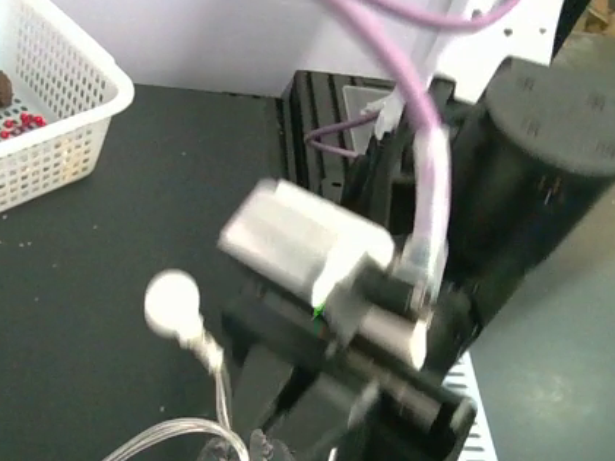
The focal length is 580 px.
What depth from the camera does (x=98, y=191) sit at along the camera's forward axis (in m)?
0.55

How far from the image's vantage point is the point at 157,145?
0.62 m

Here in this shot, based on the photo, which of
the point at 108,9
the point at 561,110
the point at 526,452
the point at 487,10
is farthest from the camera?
the point at 108,9

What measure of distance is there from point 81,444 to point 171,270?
0.17 meters

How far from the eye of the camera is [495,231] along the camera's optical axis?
22.3 cm

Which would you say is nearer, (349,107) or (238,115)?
(238,115)

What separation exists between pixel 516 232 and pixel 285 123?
522 mm

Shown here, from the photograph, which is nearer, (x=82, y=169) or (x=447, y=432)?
(x=447, y=432)

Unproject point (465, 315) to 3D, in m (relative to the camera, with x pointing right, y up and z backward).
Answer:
(0.065, -0.036, -0.245)

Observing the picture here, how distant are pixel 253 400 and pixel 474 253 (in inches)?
4.14

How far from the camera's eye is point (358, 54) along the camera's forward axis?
76.7cm

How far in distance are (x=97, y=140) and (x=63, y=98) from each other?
93mm

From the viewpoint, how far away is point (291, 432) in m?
0.19

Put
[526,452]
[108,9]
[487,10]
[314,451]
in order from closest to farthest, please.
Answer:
[314,451]
[487,10]
[526,452]
[108,9]

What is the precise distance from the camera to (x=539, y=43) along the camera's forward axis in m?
0.31

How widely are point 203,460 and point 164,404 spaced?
37.0cm

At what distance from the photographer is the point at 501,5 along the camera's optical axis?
29.9cm

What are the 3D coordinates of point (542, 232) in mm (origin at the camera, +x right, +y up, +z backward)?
(85, -1, -220)

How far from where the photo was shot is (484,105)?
0.21 m

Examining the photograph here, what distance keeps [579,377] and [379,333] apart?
41.3 cm

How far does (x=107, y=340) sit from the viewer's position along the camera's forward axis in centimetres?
44.7

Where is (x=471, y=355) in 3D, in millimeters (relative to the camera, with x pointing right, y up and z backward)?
(145, -112, -522)

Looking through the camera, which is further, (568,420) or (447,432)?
(568,420)
